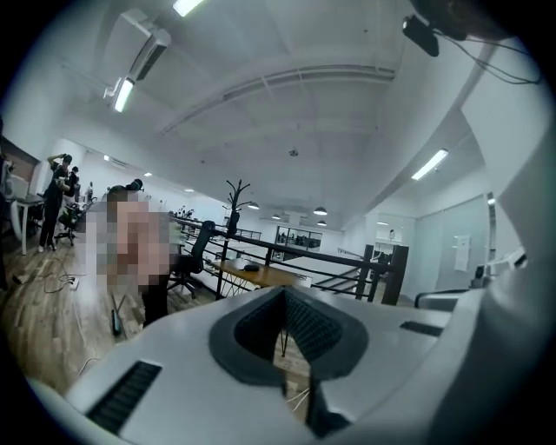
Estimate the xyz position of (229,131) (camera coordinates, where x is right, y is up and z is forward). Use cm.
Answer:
(-143.5, 255.4, 312.6)

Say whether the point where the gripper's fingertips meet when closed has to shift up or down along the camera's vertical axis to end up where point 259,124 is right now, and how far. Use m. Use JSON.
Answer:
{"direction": "up", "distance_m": 2.498}

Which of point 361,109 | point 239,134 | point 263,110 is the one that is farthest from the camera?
point 239,134

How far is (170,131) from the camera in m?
2.833

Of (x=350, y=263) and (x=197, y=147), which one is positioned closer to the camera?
(x=350, y=263)

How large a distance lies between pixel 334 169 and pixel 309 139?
140.9 centimetres

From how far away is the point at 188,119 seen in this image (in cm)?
241.3

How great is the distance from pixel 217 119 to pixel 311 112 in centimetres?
231.8

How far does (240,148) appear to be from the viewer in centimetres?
385.2

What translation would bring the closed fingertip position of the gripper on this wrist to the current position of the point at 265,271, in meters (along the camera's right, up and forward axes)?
(-0.184, -0.506, 1.322)

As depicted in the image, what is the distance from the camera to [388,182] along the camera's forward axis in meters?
1.713

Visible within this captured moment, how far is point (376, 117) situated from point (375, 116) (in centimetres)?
2.5

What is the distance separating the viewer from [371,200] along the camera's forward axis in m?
2.602

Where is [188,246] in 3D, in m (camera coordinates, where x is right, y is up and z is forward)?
(-1.935, -0.506, 2.417)

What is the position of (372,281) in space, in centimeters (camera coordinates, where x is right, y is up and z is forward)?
(114.4, -73.8, 137.3)

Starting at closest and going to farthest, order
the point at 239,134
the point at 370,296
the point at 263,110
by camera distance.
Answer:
the point at 370,296, the point at 263,110, the point at 239,134

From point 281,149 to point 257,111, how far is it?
1.373 meters

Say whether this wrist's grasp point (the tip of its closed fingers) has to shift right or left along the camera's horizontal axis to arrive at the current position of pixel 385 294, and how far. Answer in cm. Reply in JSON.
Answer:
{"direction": "right", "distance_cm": 137.4}

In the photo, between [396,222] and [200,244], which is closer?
[200,244]

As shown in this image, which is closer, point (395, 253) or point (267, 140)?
point (395, 253)

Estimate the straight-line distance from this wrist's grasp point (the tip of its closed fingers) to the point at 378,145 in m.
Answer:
3.197

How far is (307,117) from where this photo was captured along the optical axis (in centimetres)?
240.5

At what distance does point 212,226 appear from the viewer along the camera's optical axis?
80.23 inches

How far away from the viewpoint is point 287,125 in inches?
107.59

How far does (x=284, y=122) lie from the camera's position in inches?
104.02

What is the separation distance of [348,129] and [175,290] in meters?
4.595

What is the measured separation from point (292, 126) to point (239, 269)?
3239 millimetres
